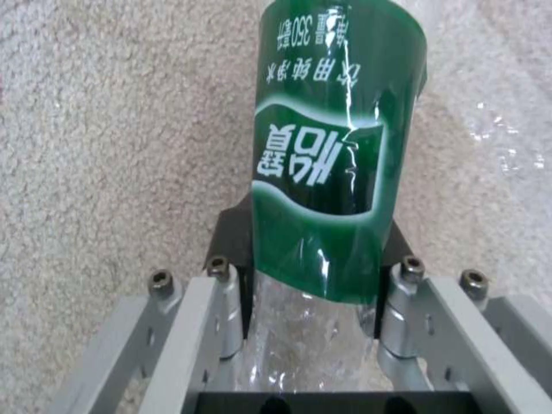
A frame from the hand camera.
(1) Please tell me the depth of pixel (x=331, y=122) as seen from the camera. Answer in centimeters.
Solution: 8.3
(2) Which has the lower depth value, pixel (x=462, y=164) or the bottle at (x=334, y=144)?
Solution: bottle at (x=334, y=144)
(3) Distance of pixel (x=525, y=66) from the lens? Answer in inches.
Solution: 6.4
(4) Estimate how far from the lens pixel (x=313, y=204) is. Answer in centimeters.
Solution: 8.6
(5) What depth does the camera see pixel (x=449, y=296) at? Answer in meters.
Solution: 0.075
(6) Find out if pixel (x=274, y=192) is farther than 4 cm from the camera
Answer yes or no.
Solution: Yes
